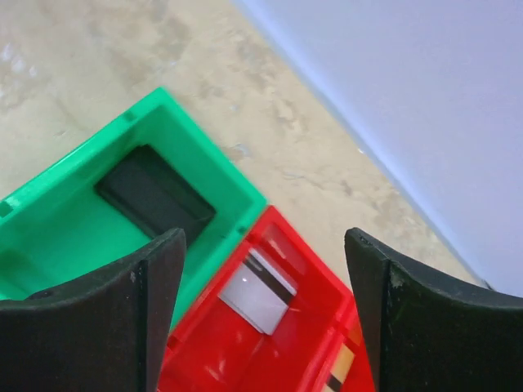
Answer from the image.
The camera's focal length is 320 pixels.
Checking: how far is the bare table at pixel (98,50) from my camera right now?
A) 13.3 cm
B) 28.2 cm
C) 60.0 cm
B
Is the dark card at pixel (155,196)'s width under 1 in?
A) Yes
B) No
B
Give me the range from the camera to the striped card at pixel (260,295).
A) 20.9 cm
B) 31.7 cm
B
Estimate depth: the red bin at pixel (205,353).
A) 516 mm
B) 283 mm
B
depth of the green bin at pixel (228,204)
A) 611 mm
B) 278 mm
B
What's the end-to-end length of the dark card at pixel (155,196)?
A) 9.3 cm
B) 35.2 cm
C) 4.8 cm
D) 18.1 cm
A
